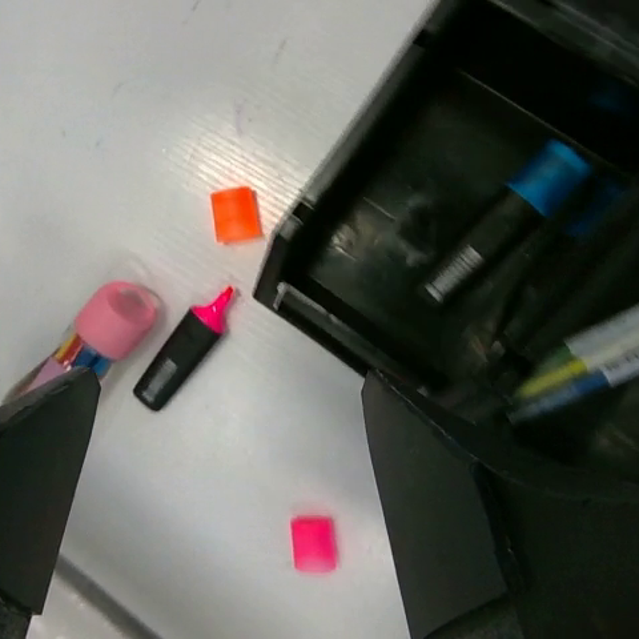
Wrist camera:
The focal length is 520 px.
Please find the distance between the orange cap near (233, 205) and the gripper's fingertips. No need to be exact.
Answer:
around 0.20 metres
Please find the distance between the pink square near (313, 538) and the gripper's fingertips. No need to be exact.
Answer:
around 0.22 metres
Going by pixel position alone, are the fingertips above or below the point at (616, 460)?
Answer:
above
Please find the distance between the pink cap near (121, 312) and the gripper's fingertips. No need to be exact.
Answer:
around 0.19 metres
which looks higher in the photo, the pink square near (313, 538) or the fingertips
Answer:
the fingertips
